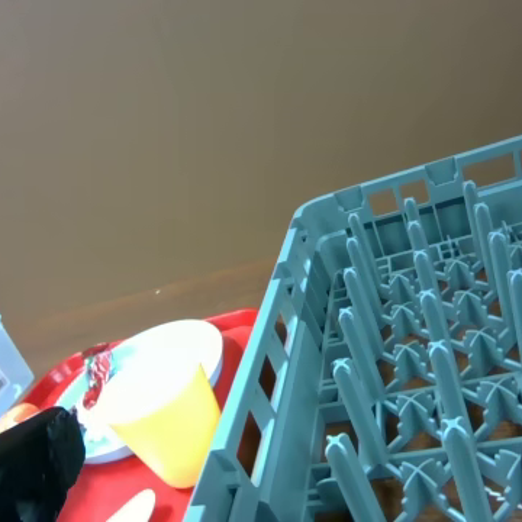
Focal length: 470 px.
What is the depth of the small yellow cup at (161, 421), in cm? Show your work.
True span: about 6.7 cm
Endpoints: (134, 451), (205, 375)
Span in the image = sqrt((205 - 134)^2 + (451 - 375)^2) = 104 px
Depth = focal length * true span / span in the image = 470 * 6.7 / 104 = 30.3 cm
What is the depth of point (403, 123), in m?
0.567
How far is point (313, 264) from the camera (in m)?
0.454
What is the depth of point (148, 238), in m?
0.691
